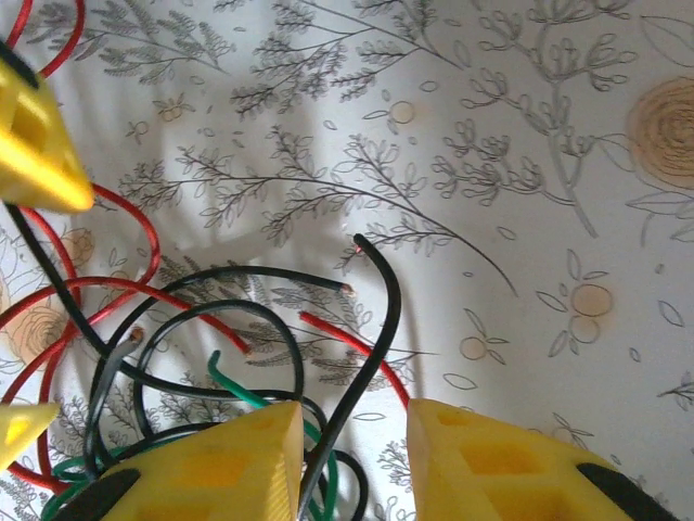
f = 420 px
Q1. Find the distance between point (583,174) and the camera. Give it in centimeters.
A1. 14.6

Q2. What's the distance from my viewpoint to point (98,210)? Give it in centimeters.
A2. 17.6

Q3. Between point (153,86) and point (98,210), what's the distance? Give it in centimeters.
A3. 5.7

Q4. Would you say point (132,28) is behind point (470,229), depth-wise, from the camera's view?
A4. yep

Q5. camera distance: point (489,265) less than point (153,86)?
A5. yep

